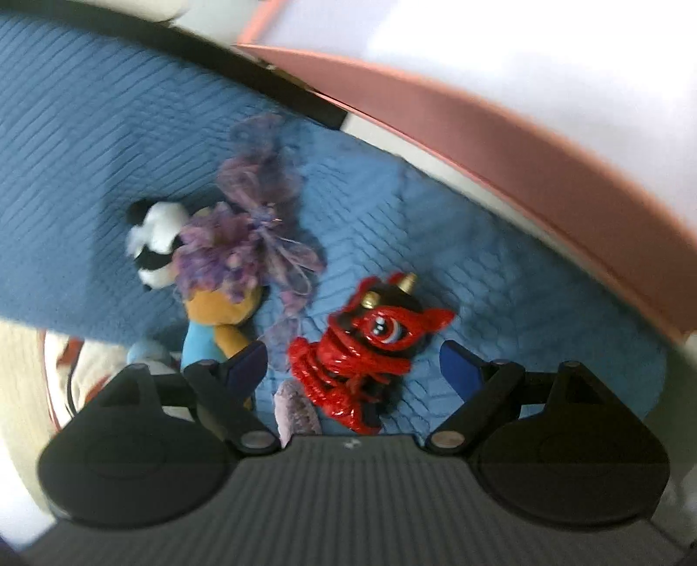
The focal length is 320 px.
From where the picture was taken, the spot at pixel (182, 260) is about 24.6 cm away.
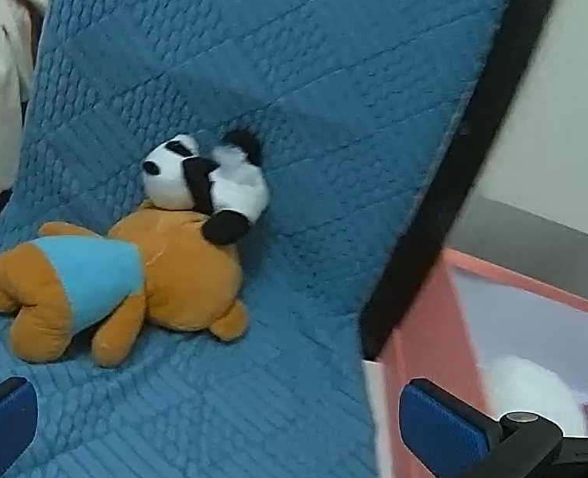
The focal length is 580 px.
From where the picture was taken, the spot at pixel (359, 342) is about 56.6 cm away.
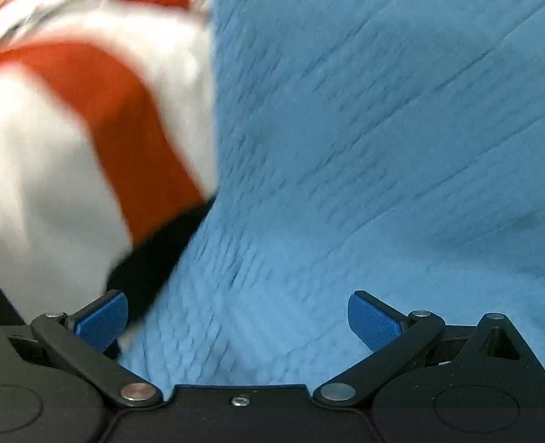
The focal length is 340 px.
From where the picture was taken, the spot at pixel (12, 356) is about 5.6 cm away.
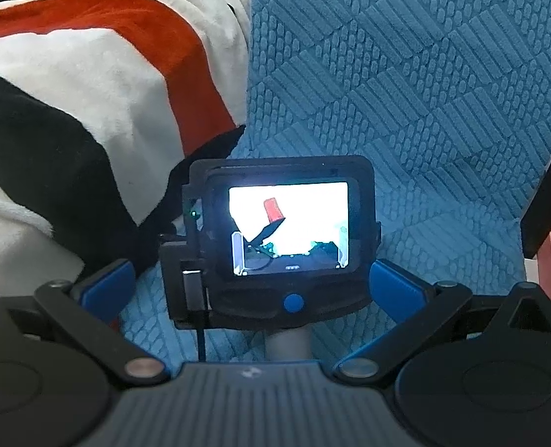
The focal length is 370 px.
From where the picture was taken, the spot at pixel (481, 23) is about 25.7 cm away.
